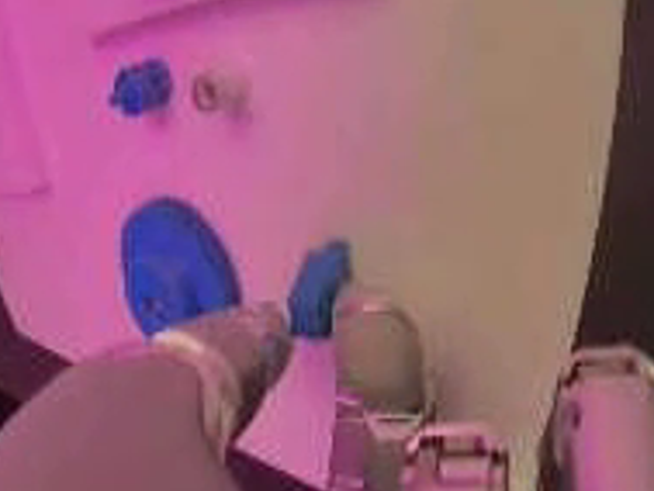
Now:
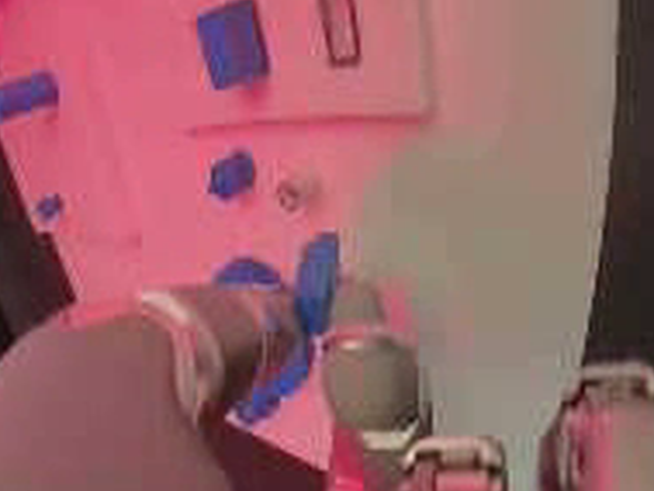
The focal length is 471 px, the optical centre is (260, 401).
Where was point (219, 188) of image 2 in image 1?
[127, 101]
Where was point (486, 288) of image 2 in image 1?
[458, 202]
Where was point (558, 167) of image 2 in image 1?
[556, 31]
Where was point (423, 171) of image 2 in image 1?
[377, 47]
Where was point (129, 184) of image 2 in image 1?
[36, 118]
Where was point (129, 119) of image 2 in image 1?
[34, 36]
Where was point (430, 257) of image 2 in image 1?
[386, 165]
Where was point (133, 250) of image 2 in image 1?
[43, 200]
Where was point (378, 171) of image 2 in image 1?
[319, 54]
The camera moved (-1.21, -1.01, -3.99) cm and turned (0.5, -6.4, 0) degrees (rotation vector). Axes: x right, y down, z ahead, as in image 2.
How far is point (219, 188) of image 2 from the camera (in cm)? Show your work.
In image 1: (127, 101)
Lens distortion: too large to triangulate
Depth: about 18.4 cm
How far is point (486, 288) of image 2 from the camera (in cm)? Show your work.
In image 1: (458, 202)
Lens distortion: too large to triangulate
Depth: about 14.5 cm
